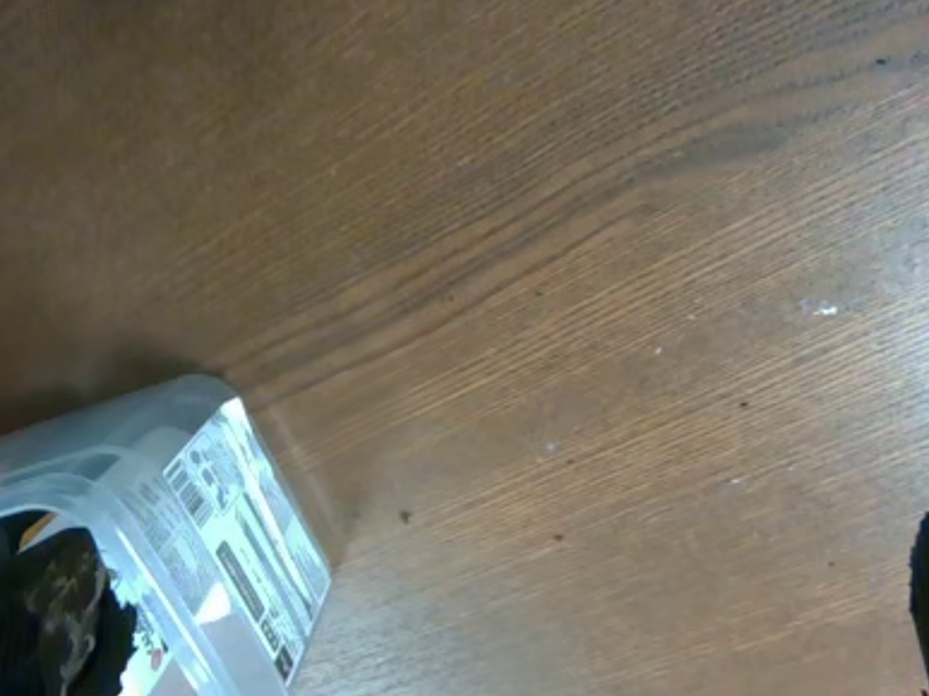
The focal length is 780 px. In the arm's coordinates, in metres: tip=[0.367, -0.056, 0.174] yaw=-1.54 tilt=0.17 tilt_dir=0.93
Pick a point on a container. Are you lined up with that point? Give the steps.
Container: at (145, 469)
Where the gripper would land: (553, 221)
Gap right in the image ≈ -0.118 m
Gap up in the image ≈ -0.064 m
Image right, in the arm's axes = (cos(yaw), sin(yaw)) = (cos(-1.54), sin(-1.54)) = (0.031, -1.000)
Image up, in the arm's axes = (-sin(yaw), cos(yaw)) = (1.000, 0.031)
Move = gap right · image right + gap up · image up = -0.118 · (0.031, -1.000) + (-0.064) · (1.000, 0.031) = (-0.068, 0.116) m
New position = tip + move = (0.367, -0.056) + (-0.068, 0.116) = (0.299, 0.060) m
Distance to move = √((-0.068)² + 0.116²) = 0.134 m
Lined up (within 0.02 m)? 0.134 ≥ 0.02, so no
